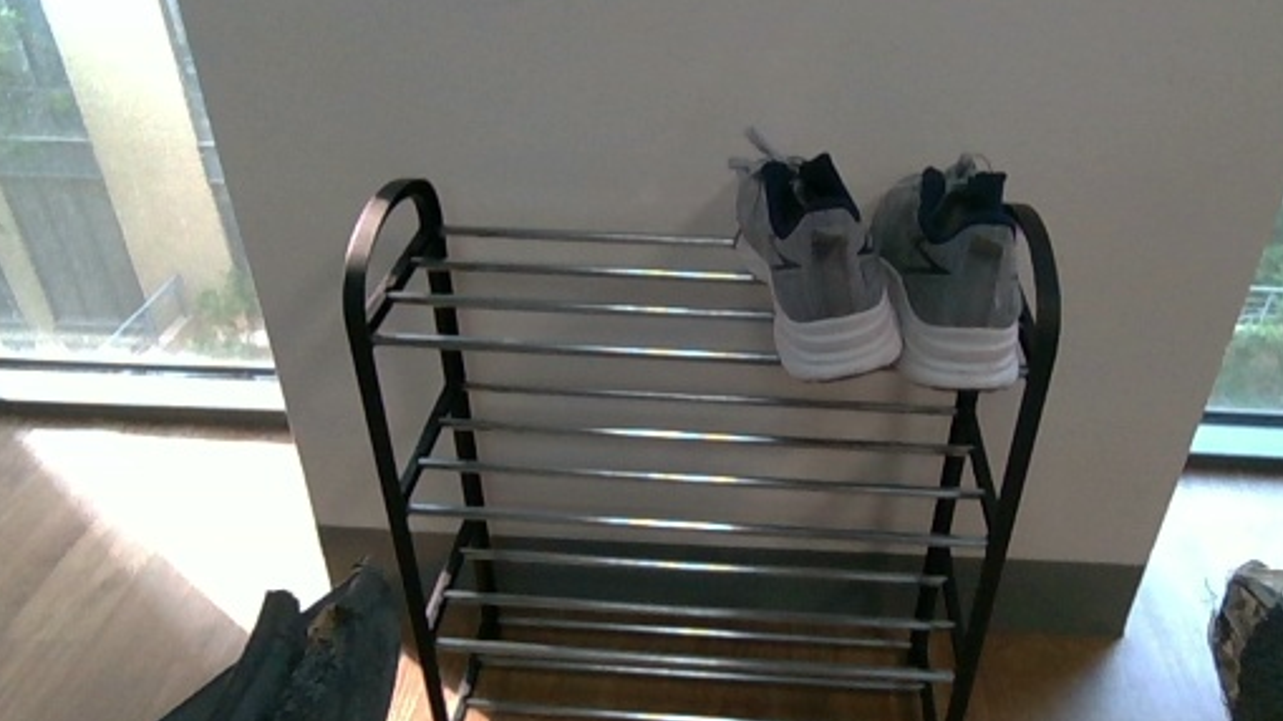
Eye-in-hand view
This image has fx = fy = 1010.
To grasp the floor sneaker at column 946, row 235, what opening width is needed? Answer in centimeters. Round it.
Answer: 8 cm
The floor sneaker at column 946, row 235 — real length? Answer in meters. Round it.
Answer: 0.15 m
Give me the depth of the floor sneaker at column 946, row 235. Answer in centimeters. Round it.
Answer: 63 cm
